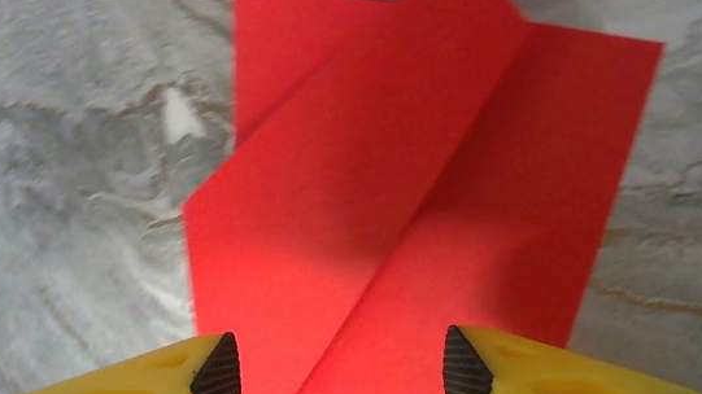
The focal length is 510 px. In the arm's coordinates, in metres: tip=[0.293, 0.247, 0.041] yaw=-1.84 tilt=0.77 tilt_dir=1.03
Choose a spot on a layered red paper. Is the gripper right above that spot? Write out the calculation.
Layered red paper: pixel (418, 182)
Going straight down, the gripper lands at: (414, 303)
Offset right in the image ≈ 0.002 m
Offset up in the image ≈ 0.029 m
Image right, in the arm's axes = (cos(yaw), sin(yaw)) = (cos(-1.84), sin(-1.84)) = (-0.266, -0.964)
Image up, in the arm's axes = (-sin(yaw), cos(yaw)) = (0.964, -0.266)
Move = offset right × image right + offset up × image up = 0.002 × (-0.266, -0.964) + 0.029 × (0.964, -0.266) = (0.027, -0.010) m
Goal = tip + move = (0.293, 0.247) + (0.027, -0.010) = (0.320, 0.237) m
Length of the move = √(0.027² + (-0.010)²) = 0.029 m
Lined up (within 0.02 m)? 0.029 ≥ 0.02, so no
